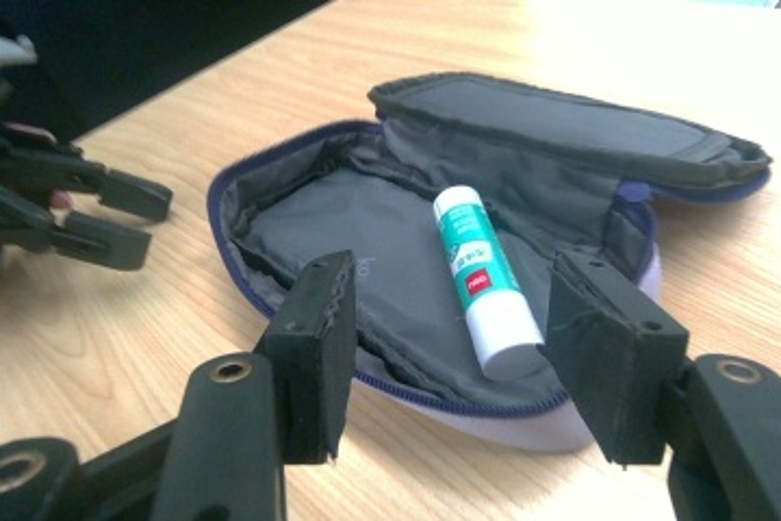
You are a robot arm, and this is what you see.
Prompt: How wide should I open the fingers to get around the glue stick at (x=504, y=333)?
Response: 2.3 cm

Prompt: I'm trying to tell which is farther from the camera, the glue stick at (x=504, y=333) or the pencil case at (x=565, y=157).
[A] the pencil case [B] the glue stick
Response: [A] the pencil case

